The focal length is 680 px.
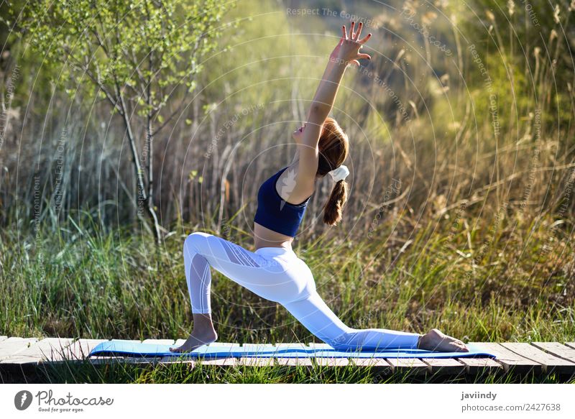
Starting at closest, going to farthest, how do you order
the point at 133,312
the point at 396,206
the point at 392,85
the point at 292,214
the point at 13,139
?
the point at 292,214, the point at 133,312, the point at 396,206, the point at 13,139, the point at 392,85

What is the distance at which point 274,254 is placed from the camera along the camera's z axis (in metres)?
3.63

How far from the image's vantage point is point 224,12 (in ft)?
20.0

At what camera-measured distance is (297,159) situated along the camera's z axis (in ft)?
11.7

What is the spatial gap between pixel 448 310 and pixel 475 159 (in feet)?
6.62

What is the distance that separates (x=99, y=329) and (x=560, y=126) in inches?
193

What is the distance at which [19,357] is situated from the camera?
362cm

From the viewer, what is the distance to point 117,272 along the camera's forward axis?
5.04 meters

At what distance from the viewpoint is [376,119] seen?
677cm

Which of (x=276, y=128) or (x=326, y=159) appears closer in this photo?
(x=326, y=159)

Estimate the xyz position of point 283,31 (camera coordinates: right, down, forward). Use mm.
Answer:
(-77, -3451, 13141)

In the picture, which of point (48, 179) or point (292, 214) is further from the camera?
point (48, 179)

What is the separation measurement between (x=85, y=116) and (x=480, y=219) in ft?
13.7

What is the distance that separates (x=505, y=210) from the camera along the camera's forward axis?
19.2 ft

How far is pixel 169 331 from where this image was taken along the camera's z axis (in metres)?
4.64

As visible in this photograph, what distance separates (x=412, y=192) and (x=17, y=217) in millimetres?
3462

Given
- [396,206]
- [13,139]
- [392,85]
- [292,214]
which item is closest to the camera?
[292,214]

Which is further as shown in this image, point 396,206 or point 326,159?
point 396,206

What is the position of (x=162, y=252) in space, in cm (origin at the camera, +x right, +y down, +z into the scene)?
(-97, 33, 523)

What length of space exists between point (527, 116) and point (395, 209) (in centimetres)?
176

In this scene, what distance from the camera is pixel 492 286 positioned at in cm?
537

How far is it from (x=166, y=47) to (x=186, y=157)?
1.33 m

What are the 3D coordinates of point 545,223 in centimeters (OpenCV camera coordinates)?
(216, 11, 566)
